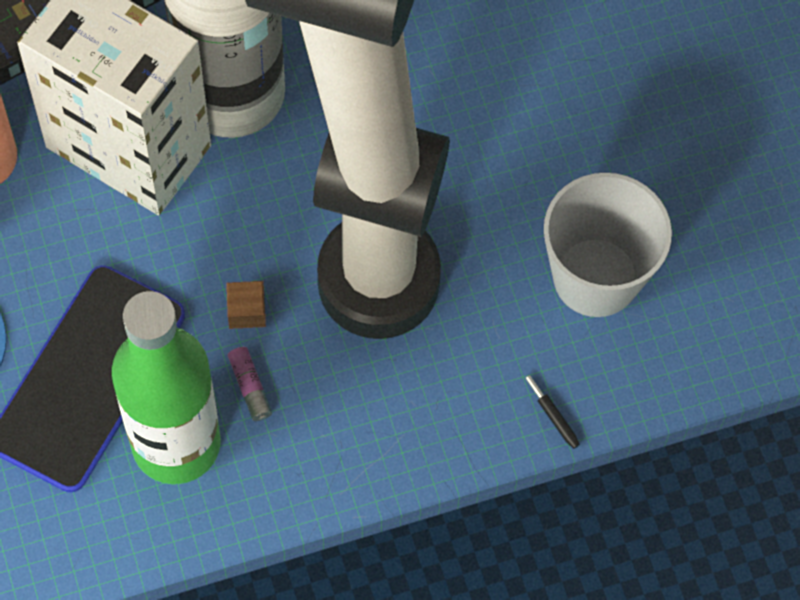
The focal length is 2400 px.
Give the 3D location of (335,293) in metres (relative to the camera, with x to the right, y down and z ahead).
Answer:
(-0.043, -0.004, 1.610)

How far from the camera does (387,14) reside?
1055 mm

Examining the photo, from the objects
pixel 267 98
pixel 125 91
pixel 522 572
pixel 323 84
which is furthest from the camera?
pixel 522 572

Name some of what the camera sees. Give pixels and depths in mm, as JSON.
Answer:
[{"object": "battery", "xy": [249, 384], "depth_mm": 1607}, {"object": "phone", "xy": [73, 386], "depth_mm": 1610}]

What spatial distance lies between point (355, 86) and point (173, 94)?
37.7cm

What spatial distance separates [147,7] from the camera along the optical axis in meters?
1.727

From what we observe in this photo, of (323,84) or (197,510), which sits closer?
(323,84)

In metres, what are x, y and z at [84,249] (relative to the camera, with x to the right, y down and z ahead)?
(-0.218, -0.035, 1.656)

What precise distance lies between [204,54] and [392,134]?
30.1 cm

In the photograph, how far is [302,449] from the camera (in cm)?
160.5

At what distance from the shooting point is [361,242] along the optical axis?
60.25 inches

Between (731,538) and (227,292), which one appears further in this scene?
(731,538)

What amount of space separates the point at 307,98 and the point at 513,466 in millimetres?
308

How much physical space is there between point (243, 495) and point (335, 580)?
88.5cm

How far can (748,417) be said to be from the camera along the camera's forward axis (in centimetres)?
164.1

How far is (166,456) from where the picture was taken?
1539 millimetres

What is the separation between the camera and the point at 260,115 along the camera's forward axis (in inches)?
65.90

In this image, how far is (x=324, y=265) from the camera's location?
1617mm
